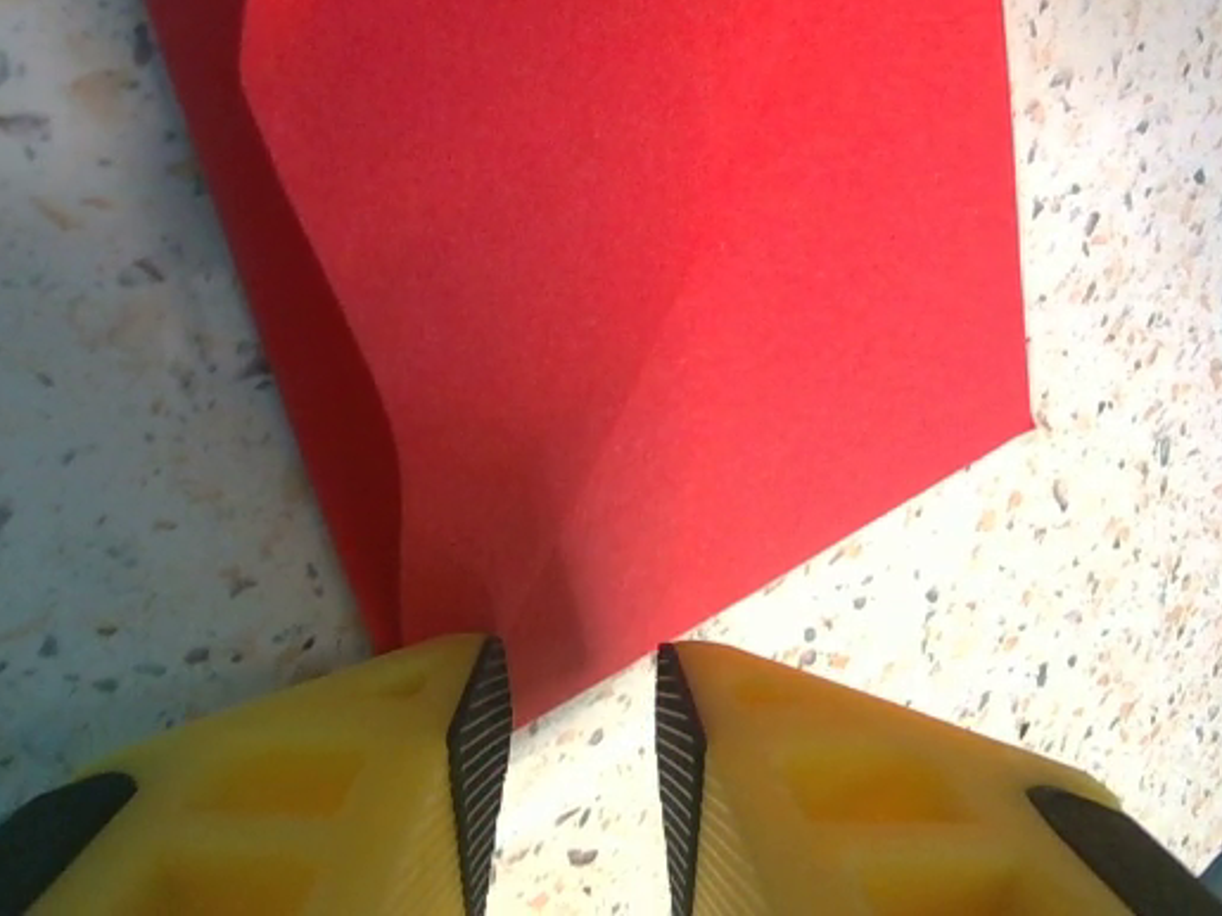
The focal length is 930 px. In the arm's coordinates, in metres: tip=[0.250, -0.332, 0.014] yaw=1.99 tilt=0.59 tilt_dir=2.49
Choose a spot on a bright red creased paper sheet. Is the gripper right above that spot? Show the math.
Bright red creased paper sheet: at (594, 86)
Going straight down, the gripper lands at: (556, 664)
Error right in the image ≈ 0.003 m
Error up in the image ≈ 0.059 m
Image right, in the arm's axes = (cos(yaw), sin(yaw)) = (cos(1.99), sin(1.99)) = (-0.407, 0.913)
Image up, in the arm's axes = (-sin(yaw), cos(yaw)) = (-0.913, -0.407)
Move = error right * image right + error up * image up = 0.003 * (-0.407, 0.913) + 0.059 * (-0.913, -0.407) = (-0.055, -0.021) m
Target = tip + move = (0.250, -0.332) + (-0.055, -0.021) = (0.195, -0.353) m
Length of the move = sqrt((-0.055)^2 + (-0.021)^2) = 0.059 m
Lined up (within 0.02 m)? 0.059 >= 0.02, so no
